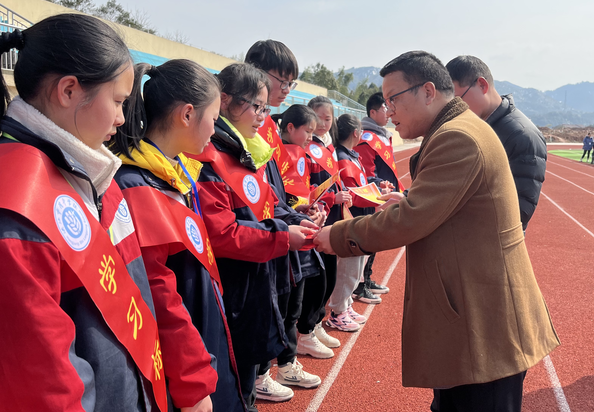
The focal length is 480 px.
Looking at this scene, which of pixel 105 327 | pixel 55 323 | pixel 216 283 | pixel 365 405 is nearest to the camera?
pixel 55 323

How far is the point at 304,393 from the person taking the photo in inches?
138

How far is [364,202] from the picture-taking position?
4.52 m

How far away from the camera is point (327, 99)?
4.85 meters

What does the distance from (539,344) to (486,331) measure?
1.01 feet

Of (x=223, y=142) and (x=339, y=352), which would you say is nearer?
(x=223, y=142)

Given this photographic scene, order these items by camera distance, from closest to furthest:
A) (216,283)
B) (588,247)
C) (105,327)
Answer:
(105,327), (216,283), (588,247)

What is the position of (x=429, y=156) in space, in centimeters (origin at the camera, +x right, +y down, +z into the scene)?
(58, -22, 213)

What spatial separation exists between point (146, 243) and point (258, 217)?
1004 millimetres

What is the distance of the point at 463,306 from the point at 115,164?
58.8 inches

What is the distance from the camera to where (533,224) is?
10748mm

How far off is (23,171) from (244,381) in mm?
1790

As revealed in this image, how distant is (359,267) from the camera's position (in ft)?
14.8

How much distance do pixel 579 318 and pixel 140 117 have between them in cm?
532

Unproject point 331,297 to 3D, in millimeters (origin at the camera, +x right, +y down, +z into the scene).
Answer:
(335, 890, 4656)

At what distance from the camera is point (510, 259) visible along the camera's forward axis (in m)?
2.06

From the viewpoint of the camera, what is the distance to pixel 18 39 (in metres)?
1.25

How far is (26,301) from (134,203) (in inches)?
28.8

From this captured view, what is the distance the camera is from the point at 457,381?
2023 millimetres

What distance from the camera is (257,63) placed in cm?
335

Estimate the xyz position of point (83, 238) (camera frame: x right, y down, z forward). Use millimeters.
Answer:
(-528, 81, 1167)

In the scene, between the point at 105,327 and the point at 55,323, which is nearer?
the point at 55,323

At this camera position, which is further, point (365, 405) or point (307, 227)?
point (365, 405)
